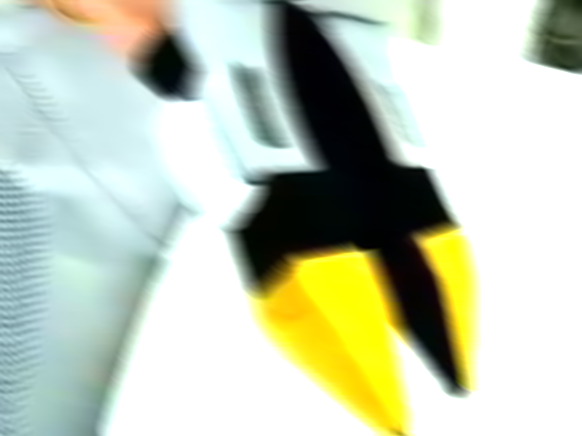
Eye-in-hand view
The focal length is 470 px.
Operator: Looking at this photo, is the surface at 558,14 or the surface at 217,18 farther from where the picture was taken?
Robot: surface at 558,14
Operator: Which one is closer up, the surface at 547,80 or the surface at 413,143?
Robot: surface at 413,143
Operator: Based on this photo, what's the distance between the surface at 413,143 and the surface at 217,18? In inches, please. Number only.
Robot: 2.8
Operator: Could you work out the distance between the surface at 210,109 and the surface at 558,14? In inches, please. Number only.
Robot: 94.4
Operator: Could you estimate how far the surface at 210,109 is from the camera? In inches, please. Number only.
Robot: 4.3
